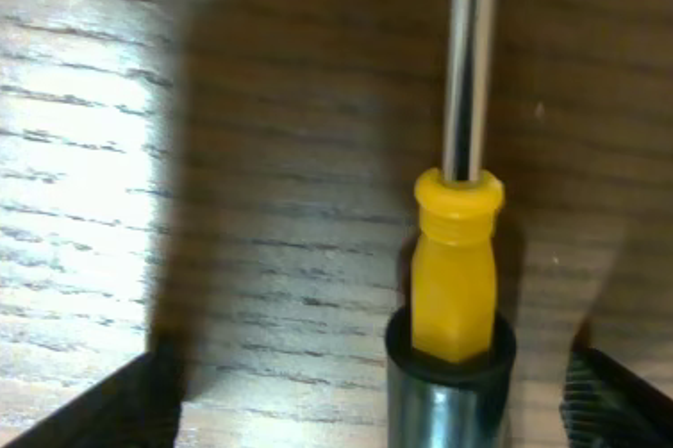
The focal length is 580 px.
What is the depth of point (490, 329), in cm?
7.7
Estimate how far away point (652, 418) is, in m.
0.070
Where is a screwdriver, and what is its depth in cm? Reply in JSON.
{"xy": [457, 188], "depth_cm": 7.0}
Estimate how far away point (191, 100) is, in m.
0.074
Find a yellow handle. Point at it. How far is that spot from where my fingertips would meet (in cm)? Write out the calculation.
Where the fingertips would meet: pixel (366, 397), depth ≈ 9.5 cm
Yellow handle: pixel (454, 261), depth ≈ 7.1 cm
Forward = object depth - fingertip depth = 7.1 - 9.5 = -2.4 cm
Right of the fingertips ≈ 1.1 cm
Down from the fingertips ≈ -2.5 cm
Distance = √(forward² + right² + down²) = √((-2.4)² + 1.1² + (-2.5)²) = 3.6 cm
